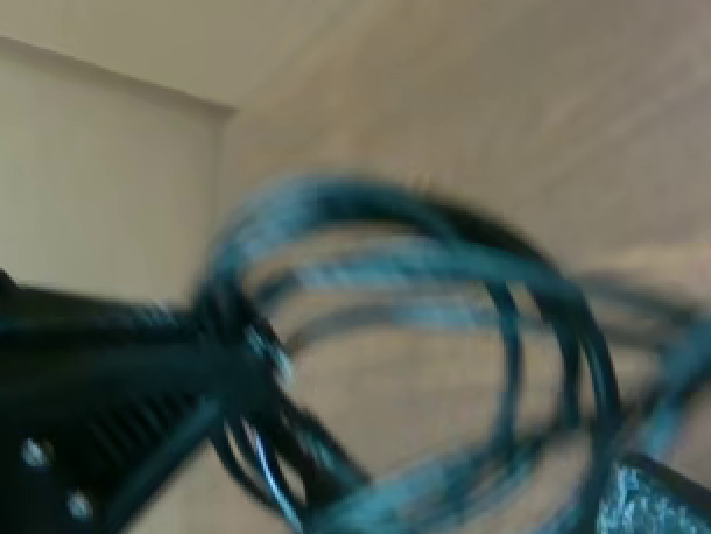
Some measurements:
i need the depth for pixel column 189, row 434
Seen from the camera, pixel column 189, row 434 lies at a depth of 0.191m.
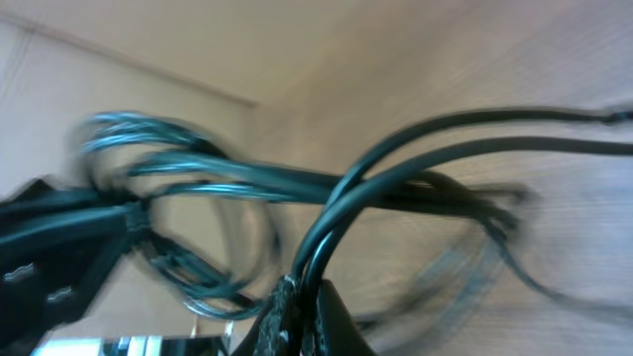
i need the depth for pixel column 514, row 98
Seen from the camera, pixel column 514, row 98 lies at a depth of 0.367m.
